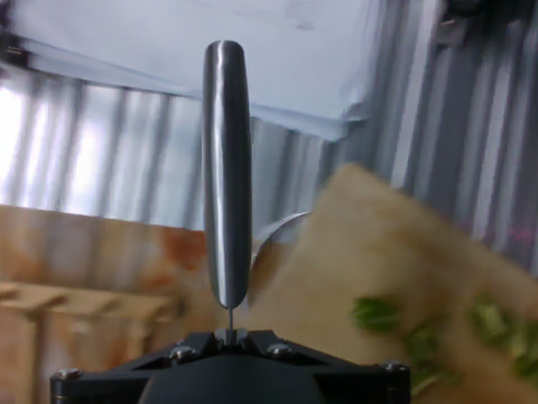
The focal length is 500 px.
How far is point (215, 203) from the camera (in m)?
0.155
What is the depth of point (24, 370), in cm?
45.8
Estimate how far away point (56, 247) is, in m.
0.464
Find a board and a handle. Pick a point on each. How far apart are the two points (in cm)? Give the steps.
Board: at (378, 248), depth ≈ 44.8 cm
Handle: at (226, 110), depth ≈ 15.2 cm
Gap in the image plane ≈ 14.4 cm
Depth gap = 44.8 - 15.2 = 29.6 cm
Total distance = √(gap in the image plane² + depth gap²) = √(14.4² + 29.6²) = 32.9 cm
